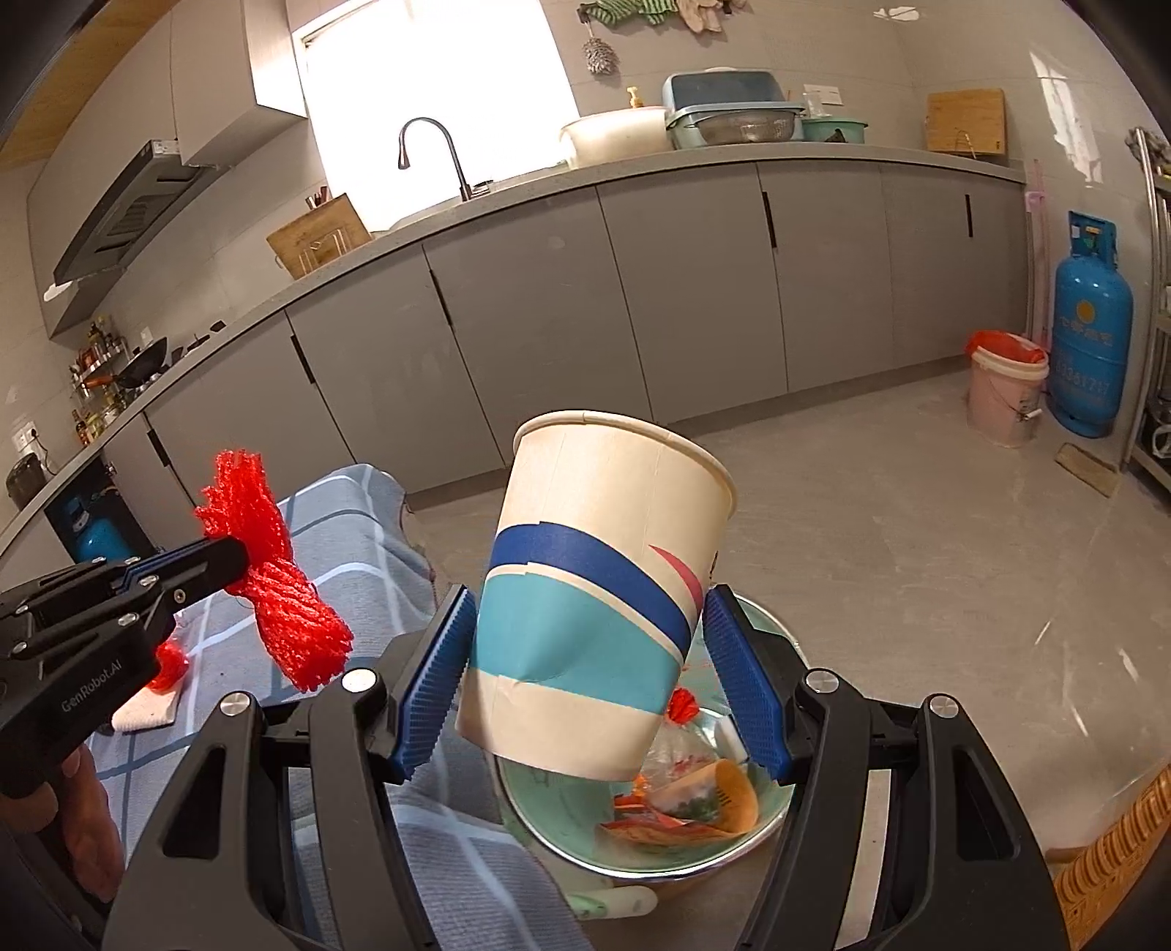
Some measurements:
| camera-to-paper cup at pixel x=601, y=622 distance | 10 centimetres |
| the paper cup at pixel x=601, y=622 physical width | 6 centimetres |
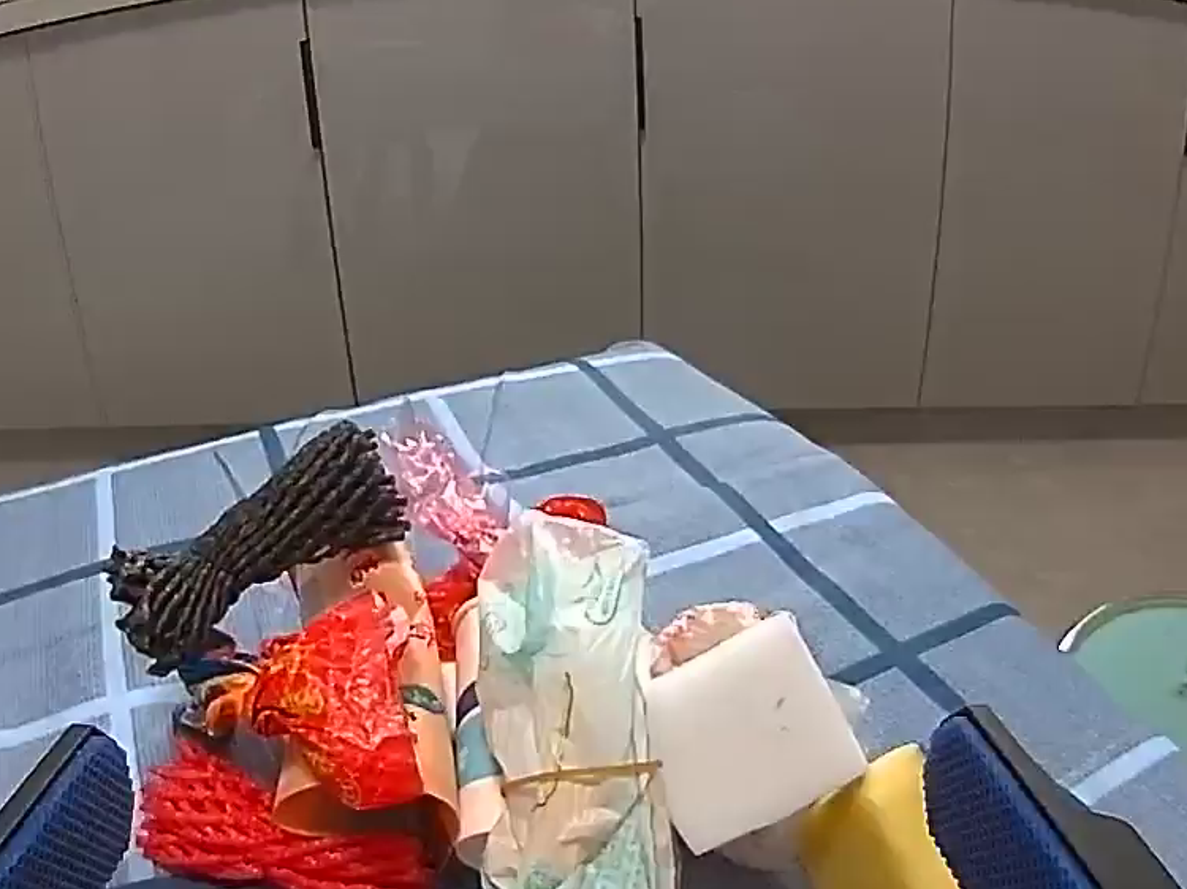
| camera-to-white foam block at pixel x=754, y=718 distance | 26 centimetres |
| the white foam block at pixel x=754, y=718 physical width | 6 centimetres |
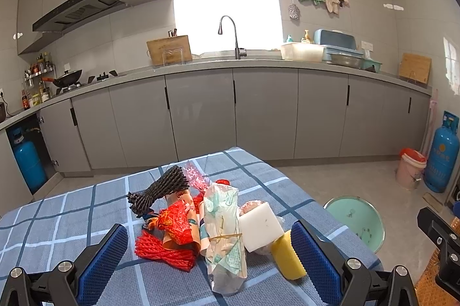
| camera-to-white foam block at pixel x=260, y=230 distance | 26 centimetres |
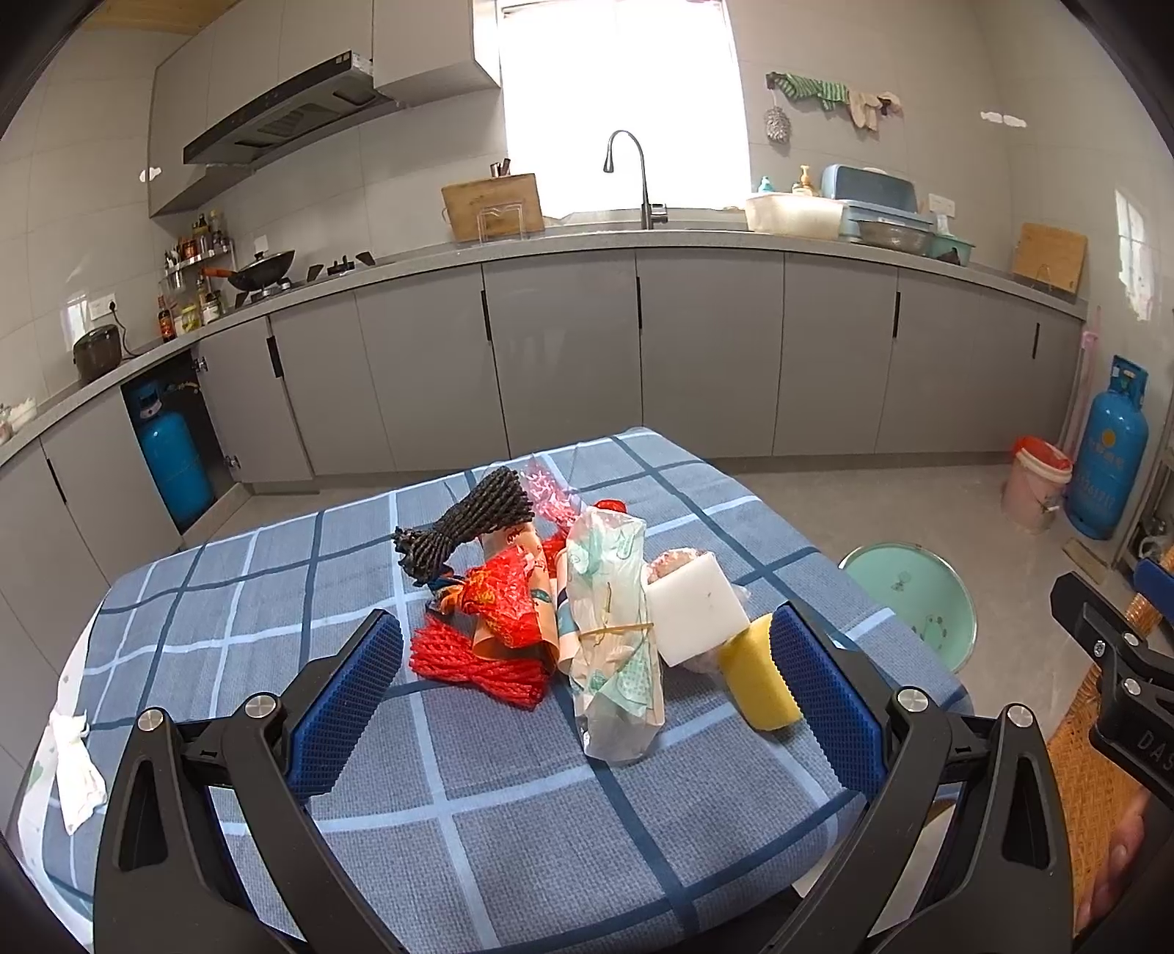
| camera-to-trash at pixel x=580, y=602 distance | 27 centimetres |
